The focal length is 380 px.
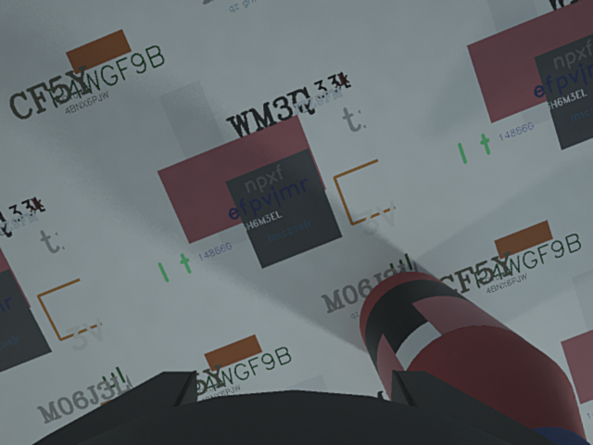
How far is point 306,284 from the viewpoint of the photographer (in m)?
0.194

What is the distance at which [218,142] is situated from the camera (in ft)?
0.604

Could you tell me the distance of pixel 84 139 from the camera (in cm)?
18.2

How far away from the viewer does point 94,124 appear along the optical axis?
18.2 cm

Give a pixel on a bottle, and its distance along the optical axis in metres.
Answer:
(467, 353), 0.113 metres

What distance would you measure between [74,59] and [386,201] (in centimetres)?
16.4

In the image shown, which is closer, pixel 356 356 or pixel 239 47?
pixel 239 47

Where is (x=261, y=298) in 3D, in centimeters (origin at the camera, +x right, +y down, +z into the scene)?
(-1.8, 3.9, 19.5)

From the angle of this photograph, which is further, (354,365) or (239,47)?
(354,365)

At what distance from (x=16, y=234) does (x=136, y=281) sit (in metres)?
0.063

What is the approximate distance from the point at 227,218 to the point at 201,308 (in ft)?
0.160

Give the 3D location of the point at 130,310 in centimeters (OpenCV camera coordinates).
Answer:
(-8.5, 4.5, 19.4)

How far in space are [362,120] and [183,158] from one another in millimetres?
89

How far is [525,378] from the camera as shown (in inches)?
4.13

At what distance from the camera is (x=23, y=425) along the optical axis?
20.1 centimetres

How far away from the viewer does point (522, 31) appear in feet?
0.593

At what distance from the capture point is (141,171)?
0.607ft
